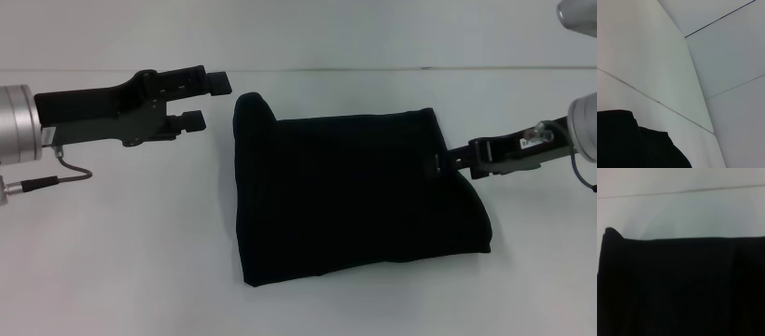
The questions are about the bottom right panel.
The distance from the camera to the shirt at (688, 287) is 12 in.
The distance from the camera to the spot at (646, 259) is 14 in.
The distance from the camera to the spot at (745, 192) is 13 in.
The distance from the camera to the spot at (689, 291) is 11 in.
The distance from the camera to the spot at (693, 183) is 15 in.
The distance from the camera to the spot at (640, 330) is 12 in.
